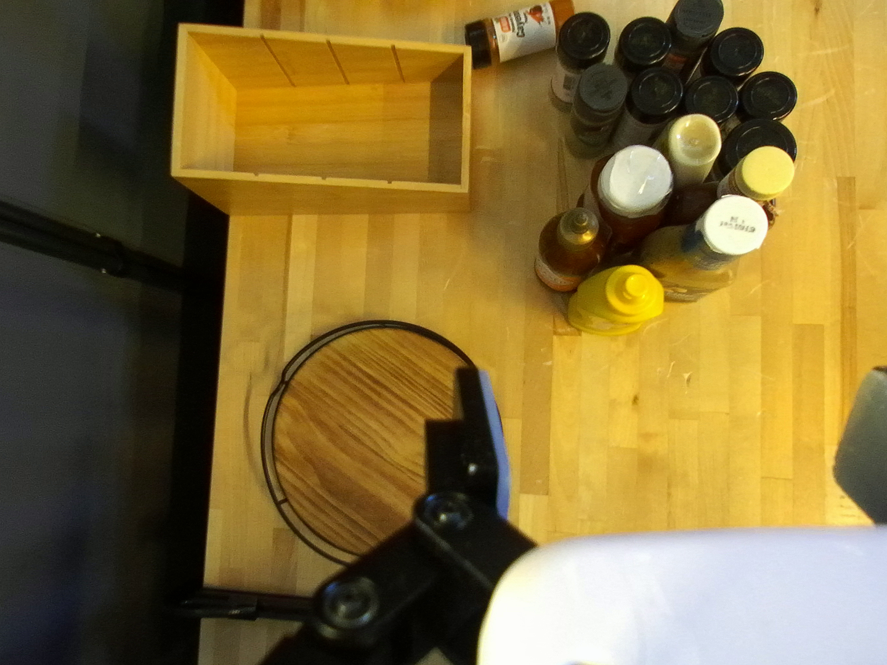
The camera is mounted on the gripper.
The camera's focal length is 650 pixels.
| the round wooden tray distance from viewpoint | 655 mm |
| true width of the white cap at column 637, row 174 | 53 mm |
